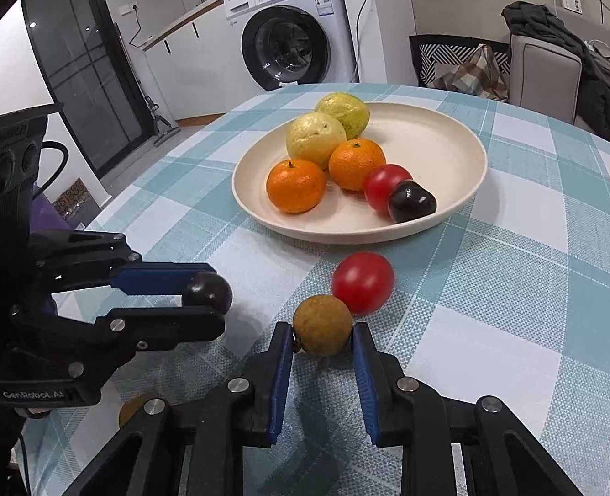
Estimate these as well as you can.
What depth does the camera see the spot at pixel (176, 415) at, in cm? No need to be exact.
roughly 7 centimetres

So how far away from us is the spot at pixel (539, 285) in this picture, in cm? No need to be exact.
roughly 12 centimetres

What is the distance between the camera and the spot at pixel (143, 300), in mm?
roughly 187 millimetres

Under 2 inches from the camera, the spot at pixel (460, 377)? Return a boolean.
false

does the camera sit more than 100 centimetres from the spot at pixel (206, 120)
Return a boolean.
true

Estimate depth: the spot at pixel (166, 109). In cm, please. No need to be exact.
roughly 201 centimetres

